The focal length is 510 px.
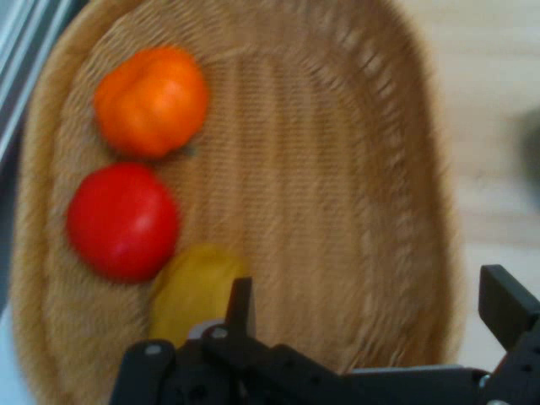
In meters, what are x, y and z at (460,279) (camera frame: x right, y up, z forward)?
(0.096, -0.039, 0.260)

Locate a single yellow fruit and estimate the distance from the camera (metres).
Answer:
[192, 291], 0.303 metres

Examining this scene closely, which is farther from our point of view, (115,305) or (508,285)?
(115,305)

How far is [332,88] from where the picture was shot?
1.219ft

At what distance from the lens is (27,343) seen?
298 mm

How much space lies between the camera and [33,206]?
325 mm

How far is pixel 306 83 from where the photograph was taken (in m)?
0.378

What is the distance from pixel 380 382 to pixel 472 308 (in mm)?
240

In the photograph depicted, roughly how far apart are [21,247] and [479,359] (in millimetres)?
286

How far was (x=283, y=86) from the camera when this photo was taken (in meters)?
0.381

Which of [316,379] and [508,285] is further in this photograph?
[508,285]

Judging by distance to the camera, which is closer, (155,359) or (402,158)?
(155,359)

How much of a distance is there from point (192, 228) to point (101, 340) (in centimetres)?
9.5

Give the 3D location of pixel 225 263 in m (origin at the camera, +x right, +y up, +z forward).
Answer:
(-0.028, -0.038, 0.315)

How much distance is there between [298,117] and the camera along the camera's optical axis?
372 millimetres

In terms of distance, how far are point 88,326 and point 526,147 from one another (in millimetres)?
312

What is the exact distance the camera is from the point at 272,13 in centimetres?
38.5

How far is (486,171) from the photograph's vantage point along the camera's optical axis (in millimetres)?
341
